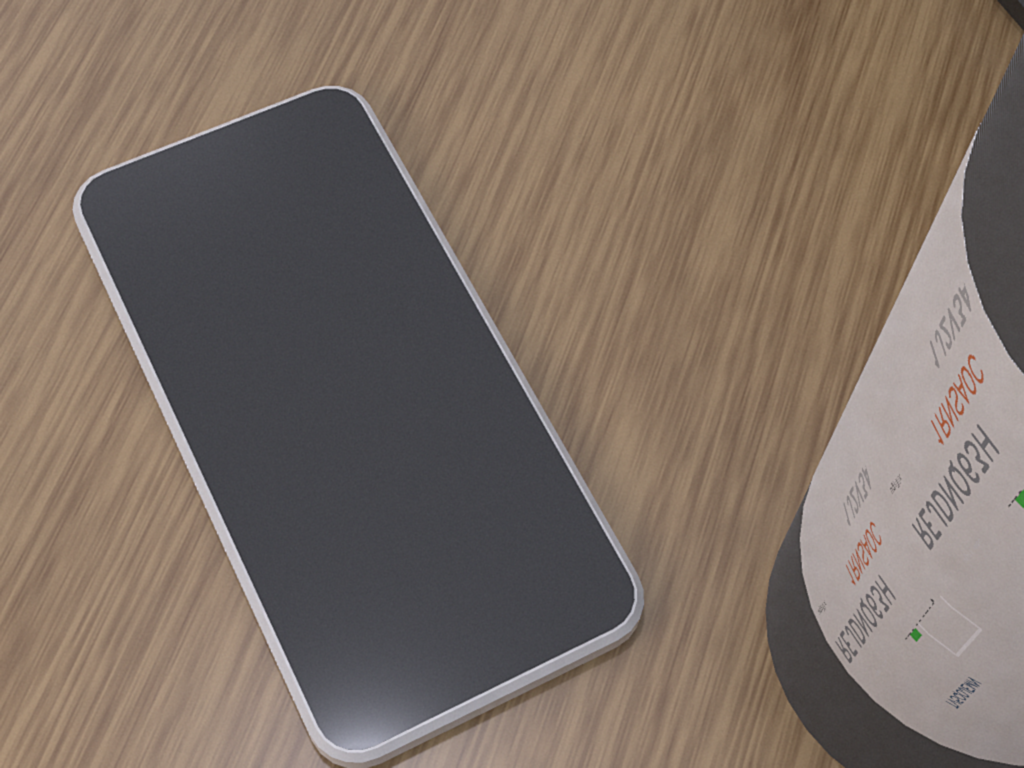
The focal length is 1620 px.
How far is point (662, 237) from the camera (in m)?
0.375
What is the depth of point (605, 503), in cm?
34.5
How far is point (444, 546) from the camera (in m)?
0.331
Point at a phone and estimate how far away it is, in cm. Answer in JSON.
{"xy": [355, 425], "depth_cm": 34.3}
